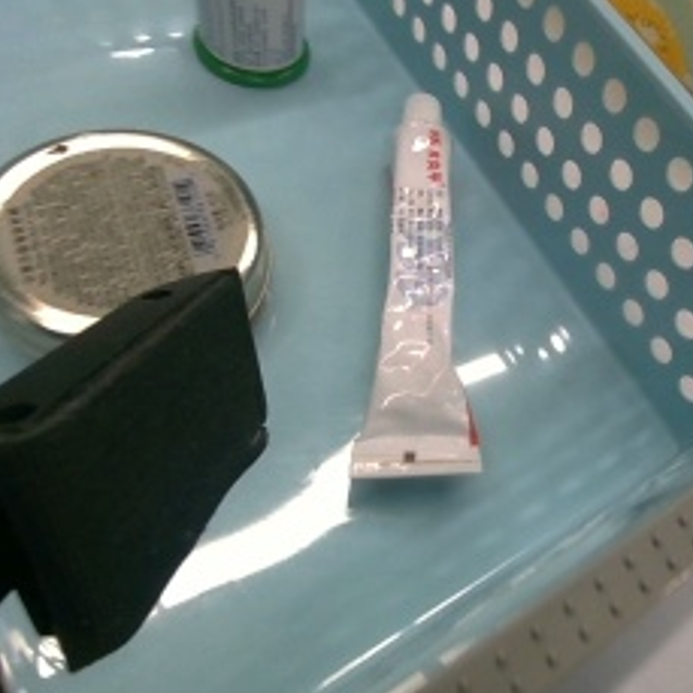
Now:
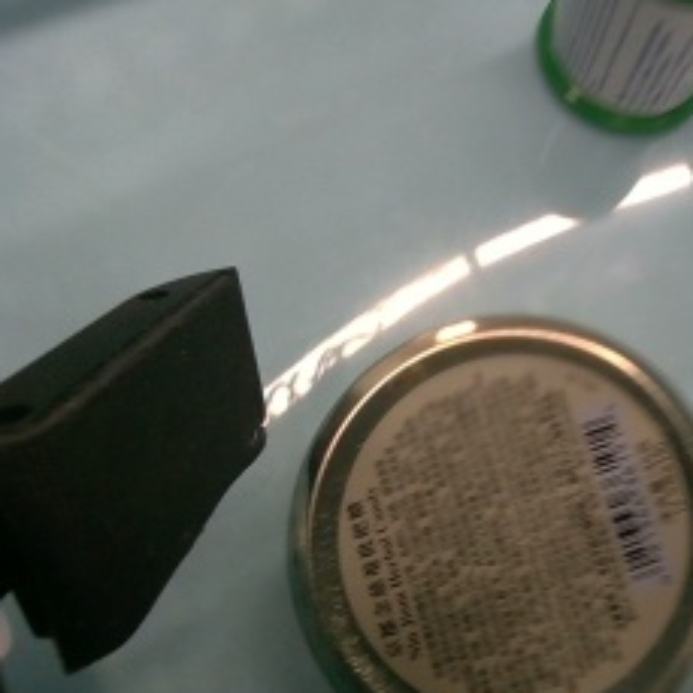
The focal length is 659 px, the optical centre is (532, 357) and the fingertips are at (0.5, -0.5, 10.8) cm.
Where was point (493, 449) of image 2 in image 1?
[112, 189]
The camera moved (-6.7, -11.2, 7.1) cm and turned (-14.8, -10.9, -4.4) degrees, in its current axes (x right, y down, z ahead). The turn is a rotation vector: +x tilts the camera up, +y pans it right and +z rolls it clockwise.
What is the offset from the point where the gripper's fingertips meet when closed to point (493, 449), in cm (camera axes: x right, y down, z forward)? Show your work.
Same point in image 1: (112, 189)
Lens distortion: small
Without the rotation = (112, 189) rotated by (14.8, 10.9, 4.4) degrees = (258, -11)
Parallax in y = -11 - 449 = -460 px
Pixels from centre = -11 - 357 = -368 px
Depth = (focal length · move down - pixels from centre · move ahead) / parallax = (659 · (-11.2) - (-368) · 7.1) / (-460) = (-7380.8 - (-2612.8)) / (-460) = -4768 / (-460) = 10.4 cm
Right of the camera = (x - centre x) · depth / focal length = (493 - 532) · 10.4 / 659 = -0.6 cm
Down from the camera = (y - centre y) · depth / focal length = (449 - 357) · 10.4 / 659 = 1.5 cm
From the fingertips = (right, down, depth) - fingertips = (-0.6, 1.5, 10.4) - (0.5, -0.5, 10.8) = (-1.1, 2.0, -0.4) cm
If I closed now, would that point be between the fingertips? maybe
